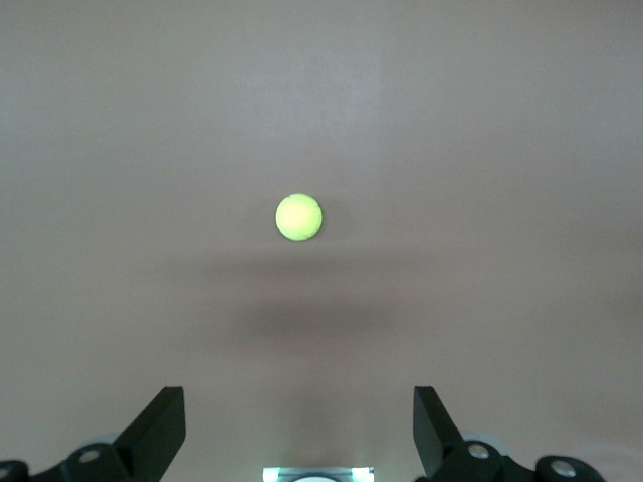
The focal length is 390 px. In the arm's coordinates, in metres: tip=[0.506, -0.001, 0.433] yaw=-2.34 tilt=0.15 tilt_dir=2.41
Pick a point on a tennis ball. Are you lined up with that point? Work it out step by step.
Tennis ball: at (299, 216)
Going straight down, the gripper lands at: (315, 223)
Offset right in the image ≈ -0.021 m
Offset up in the image ≈ 0.012 m
Image right, in the arm's axes = (cos(yaw), sin(yaw)) = (cos(-2.34), sin(-2.34)) = (-0.696, -0.718)
Image up, in the arm's axes = (-sin(yaw), cos(yaw)) = (0.718, -0.696)
Move = offset right * image right + offset up * image up = -0.021 * (-0.696, -0.718) + 0.012 * (0.718, -0.696) = (0.023, 0.007) m
New position = tip + move = (0.506, -0.001) + (0.023, 0.007) = (0.529, 0.006) m
Length of the move = sqrt(0.023^2 + 0.007^2) = 0.024 m
Lined up (within 0.02 m)? 0.024 >= 0.02, so no
